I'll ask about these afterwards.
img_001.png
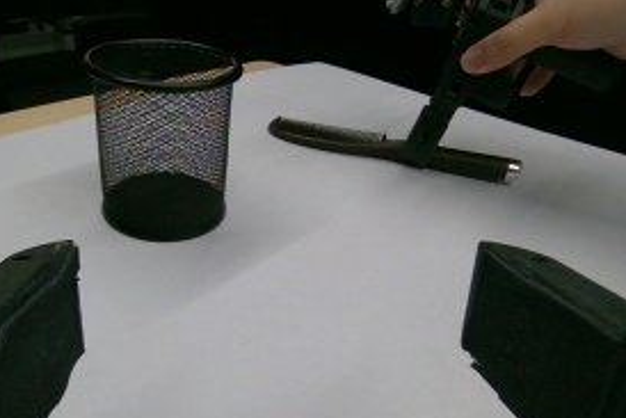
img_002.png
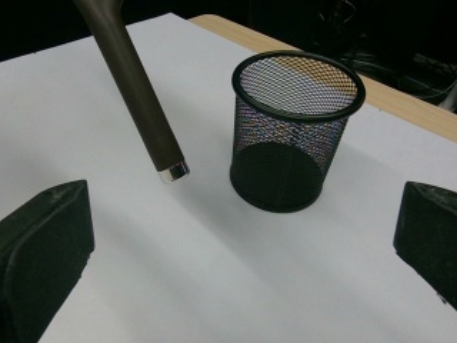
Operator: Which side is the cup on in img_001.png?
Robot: left
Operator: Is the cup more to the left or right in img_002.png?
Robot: right
